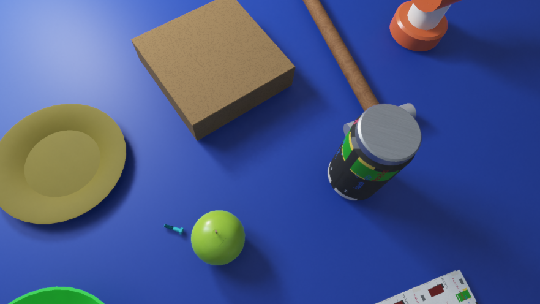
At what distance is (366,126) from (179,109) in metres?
0.262

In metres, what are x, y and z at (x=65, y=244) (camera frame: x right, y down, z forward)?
(-0.261, 0.118, 0.448)

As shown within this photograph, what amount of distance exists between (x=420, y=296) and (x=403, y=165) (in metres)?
0.180

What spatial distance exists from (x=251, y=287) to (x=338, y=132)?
0.258 m

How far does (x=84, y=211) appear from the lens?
1.481 feet

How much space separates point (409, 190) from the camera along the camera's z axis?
50.8 centimetres

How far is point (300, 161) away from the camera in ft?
1.689

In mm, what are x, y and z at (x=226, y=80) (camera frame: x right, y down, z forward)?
(-63, -103, 505)

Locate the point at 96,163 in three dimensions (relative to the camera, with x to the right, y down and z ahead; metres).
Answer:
(-0.242, 0.017, 0.489)

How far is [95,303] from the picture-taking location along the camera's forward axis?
390 mm

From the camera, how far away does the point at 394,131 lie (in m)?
0.378

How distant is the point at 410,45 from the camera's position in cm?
60.0

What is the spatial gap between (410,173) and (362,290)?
0.604ft

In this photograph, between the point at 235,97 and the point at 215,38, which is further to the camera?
the point at 215,38

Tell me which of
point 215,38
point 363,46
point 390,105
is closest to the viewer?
point 390,105

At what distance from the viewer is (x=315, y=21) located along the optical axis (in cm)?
60.7

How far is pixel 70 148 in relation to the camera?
1.627 feet

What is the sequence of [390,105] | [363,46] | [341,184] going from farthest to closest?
[363,46], [341,184], [390,105]

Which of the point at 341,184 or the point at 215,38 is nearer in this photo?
the point at 341,184

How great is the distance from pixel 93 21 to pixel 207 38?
217 millimetres

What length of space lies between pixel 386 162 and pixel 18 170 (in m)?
0.476

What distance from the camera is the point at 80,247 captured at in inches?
17.62

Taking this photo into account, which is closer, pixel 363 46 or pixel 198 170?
pixel 198 170
